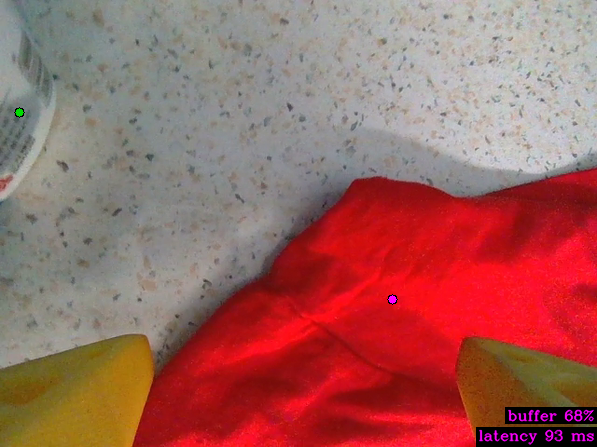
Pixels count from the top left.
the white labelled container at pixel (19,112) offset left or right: Left: 8.2 cm
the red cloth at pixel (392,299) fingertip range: 5.2 cm
